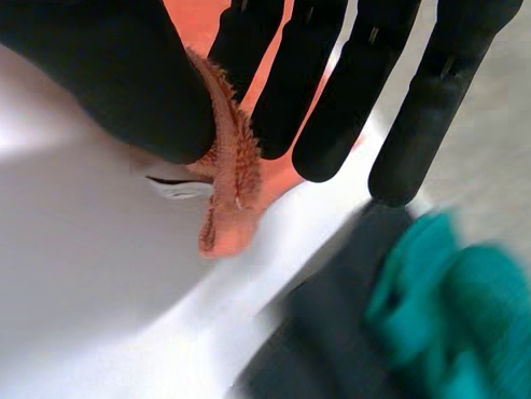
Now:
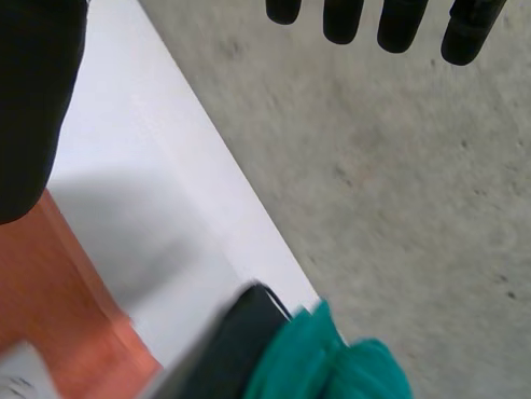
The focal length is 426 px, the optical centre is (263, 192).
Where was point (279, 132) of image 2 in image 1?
[403, 62]
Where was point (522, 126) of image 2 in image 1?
out of view
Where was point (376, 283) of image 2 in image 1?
[495, 211]
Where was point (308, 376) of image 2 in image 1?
[435, 261]
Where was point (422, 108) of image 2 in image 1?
out of view
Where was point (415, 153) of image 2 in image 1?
out of view
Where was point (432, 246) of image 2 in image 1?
out of view
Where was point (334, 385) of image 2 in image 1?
[458, 268]
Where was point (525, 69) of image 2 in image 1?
out of view
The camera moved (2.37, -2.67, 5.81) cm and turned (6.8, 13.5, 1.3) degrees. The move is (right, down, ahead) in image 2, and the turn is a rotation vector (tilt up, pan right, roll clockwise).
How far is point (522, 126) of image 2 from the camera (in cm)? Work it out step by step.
Match in image 1: out of view, so can't triangulate
Depth by eye ≈ 46.7 cm
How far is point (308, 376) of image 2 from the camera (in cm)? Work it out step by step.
Match in image 1: (435, 261)
Lens distortion: small
With the camera's turn undone = (435, 261) rotated by (-6.8, -13.5, -1.3) degrees = (331, 305)
Shift in y = 305 − 376 = -71 px
Pixels from centre = 305 − 192 = 113 px
Depth = (focal length × move down − pixels from centre × move ahead) / shift = (426 × (-2.67) − 113 × 5.81) / (-71) = (-1137.42 − 656.53) / (-71) = -1793.95 / (-71) = 25.3 cm
